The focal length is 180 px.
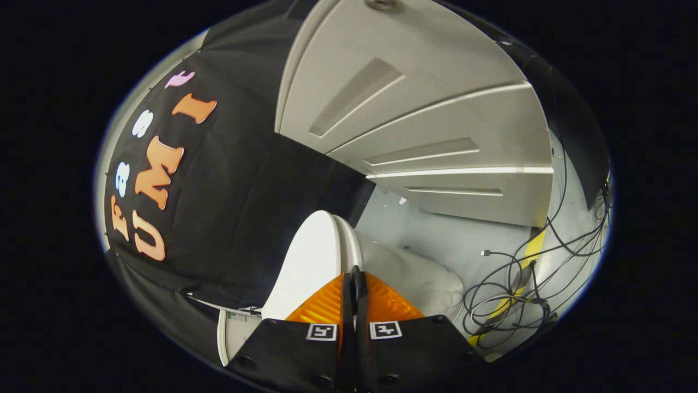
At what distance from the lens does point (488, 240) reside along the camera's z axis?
294 millimetres

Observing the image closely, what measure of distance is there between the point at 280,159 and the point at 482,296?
91.9cm

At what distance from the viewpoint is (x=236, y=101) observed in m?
0.574

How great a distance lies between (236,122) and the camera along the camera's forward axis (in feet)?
2.003

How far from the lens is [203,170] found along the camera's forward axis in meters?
0.586

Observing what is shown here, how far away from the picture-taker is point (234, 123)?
23.86 inches

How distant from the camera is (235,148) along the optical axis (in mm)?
645

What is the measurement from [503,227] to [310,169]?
2.720 ft

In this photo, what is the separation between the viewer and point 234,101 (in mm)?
568

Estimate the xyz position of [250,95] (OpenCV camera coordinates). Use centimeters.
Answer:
(-50.5, -60.0, 59.6)

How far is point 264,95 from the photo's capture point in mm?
632

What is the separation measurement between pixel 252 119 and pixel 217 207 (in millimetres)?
497

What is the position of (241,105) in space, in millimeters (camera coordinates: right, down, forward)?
(-534, -535, 594)

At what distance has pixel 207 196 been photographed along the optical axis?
620mm

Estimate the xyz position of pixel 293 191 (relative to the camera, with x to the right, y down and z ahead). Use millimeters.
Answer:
(-299, -69, 841)
